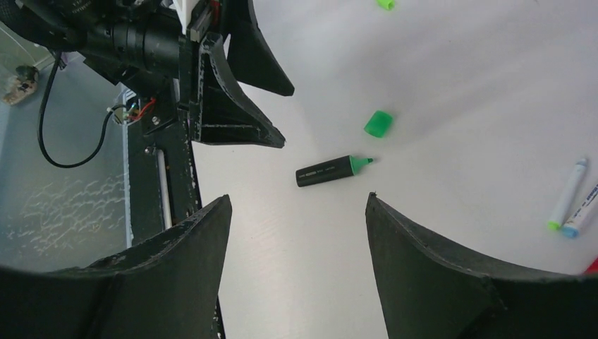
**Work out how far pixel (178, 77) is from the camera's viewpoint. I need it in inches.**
10.3 inches

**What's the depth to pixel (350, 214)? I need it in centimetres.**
36.2 centimetres

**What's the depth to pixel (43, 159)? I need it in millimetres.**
608 millimetres

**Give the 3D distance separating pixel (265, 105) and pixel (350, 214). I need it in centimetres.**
22.1 centimetres

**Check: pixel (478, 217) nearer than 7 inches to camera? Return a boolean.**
False

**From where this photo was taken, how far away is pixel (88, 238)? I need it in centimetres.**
48.3 centimetres

